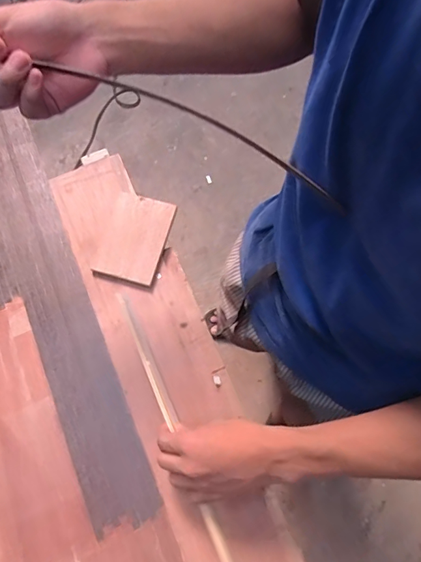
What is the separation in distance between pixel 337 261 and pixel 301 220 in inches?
2.25

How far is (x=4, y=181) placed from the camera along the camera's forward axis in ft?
2.229

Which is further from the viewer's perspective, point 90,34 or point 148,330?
point 148,330

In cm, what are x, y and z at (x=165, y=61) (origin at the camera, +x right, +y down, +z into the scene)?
(-4.2, -20.4, 40.6)

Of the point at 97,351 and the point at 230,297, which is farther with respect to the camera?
the point at 230,297

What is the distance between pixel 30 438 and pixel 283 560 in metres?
0.340

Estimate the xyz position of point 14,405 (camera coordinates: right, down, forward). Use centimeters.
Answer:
(-25.3, 16.1, 56.4)

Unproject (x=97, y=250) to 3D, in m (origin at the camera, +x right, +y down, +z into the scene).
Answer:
(-0.164, -0.045, 0.634)

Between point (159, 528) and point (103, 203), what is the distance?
44.6 centimetres

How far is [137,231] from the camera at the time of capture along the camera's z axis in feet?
2.093

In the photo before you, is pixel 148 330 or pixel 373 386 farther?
pixel 148 330

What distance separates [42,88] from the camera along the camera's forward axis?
0.342 meters

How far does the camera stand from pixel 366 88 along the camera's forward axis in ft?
0.865

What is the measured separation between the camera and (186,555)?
513 millimetres

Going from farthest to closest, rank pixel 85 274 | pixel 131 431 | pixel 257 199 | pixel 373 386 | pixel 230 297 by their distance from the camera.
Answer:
1. pixel 257 199
2. pixel 230 297
3. pixel 85 274
4. pixel 131 431
5. pixel 373 386

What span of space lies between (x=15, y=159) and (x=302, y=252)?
49.5 cm

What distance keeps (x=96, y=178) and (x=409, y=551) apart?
4.470 ft

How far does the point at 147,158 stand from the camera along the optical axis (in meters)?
1.699

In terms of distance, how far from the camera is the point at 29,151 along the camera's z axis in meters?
0.685

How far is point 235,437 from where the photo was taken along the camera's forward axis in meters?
0.449

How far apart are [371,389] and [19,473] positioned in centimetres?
43.5

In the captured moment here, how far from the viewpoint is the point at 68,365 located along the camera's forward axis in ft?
1.914

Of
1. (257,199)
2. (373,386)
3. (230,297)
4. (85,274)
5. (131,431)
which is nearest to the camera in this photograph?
(373,386)
